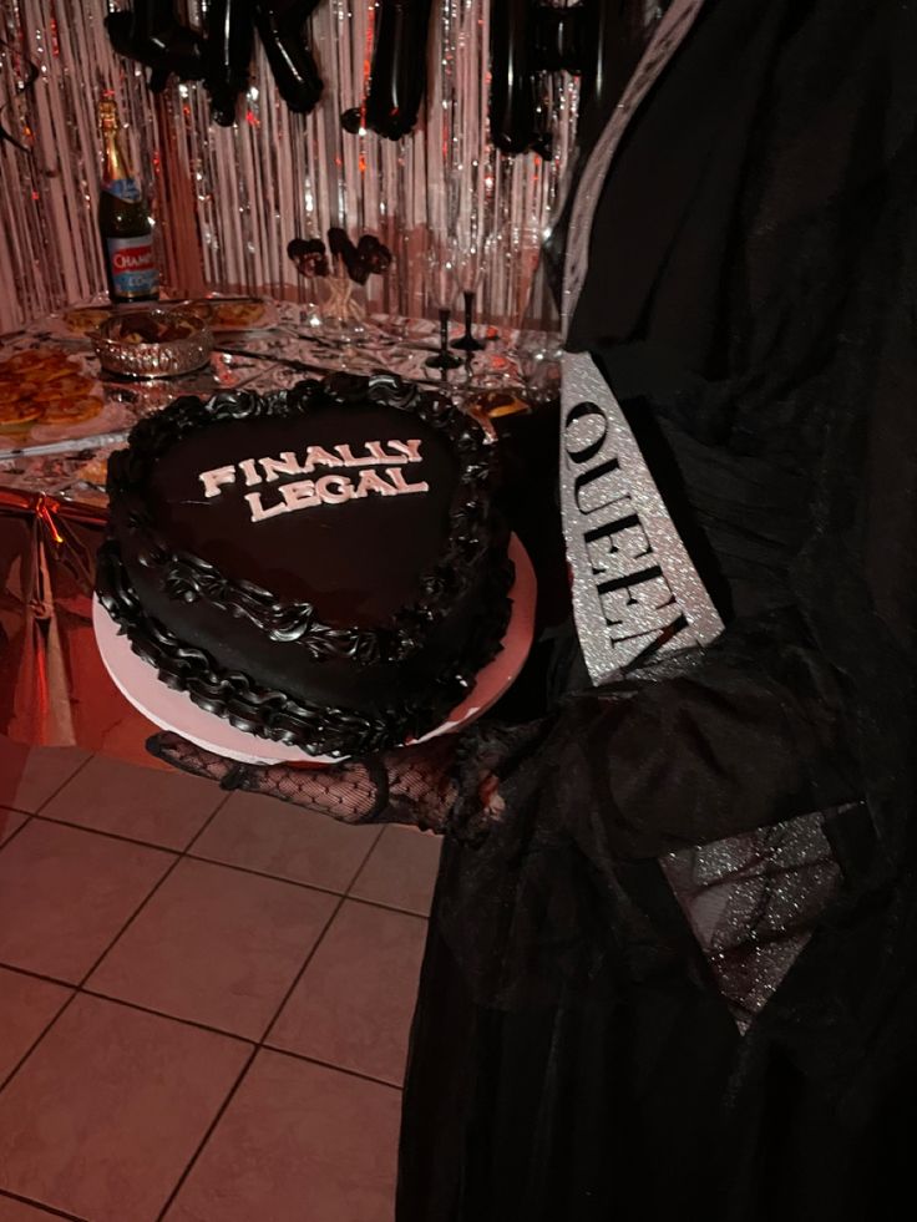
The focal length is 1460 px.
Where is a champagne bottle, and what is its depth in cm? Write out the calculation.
Location: (123, 219)
Endpoints: (104, 95), (136, 299)
Size in the image = √((136 - 104)² + (299 - 95)²) = 206 px
Real size ≈ 27.3 cm
Distance from the camera = focal length · real size / size in the image = 1460 · 27.3 / 206 = 193.5 cm
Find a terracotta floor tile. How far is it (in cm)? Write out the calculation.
Location: (216, 946)
Endpoints: (89, 983), (330, 913)
Size in the image = √((330 - 89)² + (983 - 913)²) = 251 px
Real size ≈ 35.0 cm
Distance from the camera = focal length · real size / size in the image = 1460 · 35.0 / 251 = 203.6 cm
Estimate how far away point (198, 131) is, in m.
2.003
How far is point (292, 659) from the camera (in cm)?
128.6
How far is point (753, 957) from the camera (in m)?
1.196
